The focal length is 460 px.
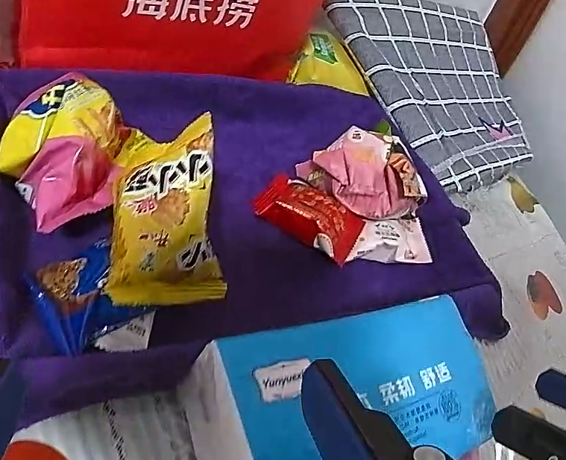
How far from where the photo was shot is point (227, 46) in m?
0.326

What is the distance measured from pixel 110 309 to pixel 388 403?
0.132 meters

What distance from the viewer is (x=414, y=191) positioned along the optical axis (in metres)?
0.291

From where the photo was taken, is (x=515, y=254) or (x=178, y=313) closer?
(x=178, y=313)

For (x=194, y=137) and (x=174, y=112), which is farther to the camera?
(x=174, y=112)

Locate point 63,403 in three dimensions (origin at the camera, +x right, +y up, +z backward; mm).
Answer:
(-91, -75, -169)

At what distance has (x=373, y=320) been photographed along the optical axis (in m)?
0.216

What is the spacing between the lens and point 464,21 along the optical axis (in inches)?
22.23

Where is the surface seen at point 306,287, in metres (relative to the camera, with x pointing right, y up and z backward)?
(0.015, -0.035, -0.284)

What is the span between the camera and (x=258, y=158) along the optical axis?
34.3 centimetres

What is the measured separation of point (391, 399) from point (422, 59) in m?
0.418

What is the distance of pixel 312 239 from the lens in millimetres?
293

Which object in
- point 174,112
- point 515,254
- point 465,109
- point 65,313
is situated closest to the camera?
point 65,313

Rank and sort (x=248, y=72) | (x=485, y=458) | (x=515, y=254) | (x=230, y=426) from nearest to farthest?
(x=230, y=426)
(x=485, y=458)
(x=248, y=72)
(x=515, y=254)

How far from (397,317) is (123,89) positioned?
0.231 m

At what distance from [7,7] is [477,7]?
2.155 feet

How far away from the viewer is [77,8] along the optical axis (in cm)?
24.6

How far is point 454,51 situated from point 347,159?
1.178 feet

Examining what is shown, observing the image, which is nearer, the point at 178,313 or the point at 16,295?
the point at 16,295

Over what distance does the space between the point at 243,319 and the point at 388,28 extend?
36.7 centimetres

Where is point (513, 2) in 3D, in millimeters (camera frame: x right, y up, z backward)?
(400, 359, -615)

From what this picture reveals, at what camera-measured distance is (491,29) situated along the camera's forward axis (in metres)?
0.663

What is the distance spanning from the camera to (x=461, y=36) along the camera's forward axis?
22.02 inches
